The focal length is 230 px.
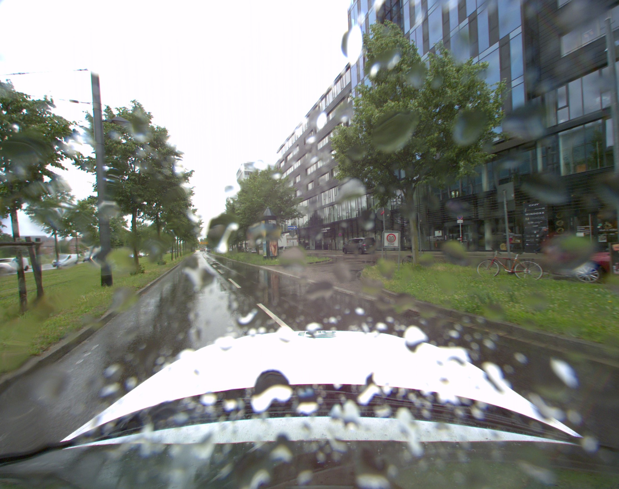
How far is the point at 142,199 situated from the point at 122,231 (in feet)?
144

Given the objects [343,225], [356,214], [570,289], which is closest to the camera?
[570,289]

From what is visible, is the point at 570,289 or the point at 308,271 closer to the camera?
the point at 570,289

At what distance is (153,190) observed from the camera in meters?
13.5

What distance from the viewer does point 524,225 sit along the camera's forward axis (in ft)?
56.6

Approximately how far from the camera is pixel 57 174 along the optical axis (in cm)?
577

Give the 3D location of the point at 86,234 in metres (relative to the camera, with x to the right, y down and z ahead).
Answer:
(-34.38, -1.26, 35.07)

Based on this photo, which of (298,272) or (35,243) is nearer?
(35,243)

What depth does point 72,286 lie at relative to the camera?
1104 centimetres

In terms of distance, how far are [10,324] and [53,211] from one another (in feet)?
104

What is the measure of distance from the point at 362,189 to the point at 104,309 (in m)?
10.6

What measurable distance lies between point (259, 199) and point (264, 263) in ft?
33.0

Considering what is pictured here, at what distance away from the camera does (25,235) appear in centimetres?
520

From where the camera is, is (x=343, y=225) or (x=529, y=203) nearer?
(x=529, y=203)

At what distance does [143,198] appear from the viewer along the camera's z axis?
13.7m

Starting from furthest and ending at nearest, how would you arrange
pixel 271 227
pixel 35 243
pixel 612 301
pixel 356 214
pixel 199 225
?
pixel 199 225, pixel 356 214, pixel 271 227, pixel 35 243, pixel 612 301

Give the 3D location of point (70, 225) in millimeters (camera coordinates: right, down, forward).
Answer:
(-30263, -2141, 28756)

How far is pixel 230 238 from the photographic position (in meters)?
52.1

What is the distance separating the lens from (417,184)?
27.5 ft

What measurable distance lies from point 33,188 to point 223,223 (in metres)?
47.5

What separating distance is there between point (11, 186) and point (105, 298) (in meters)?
3.24

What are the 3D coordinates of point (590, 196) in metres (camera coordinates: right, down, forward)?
(20.05, -3.35, 16.81)

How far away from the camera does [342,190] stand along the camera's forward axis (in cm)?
1092
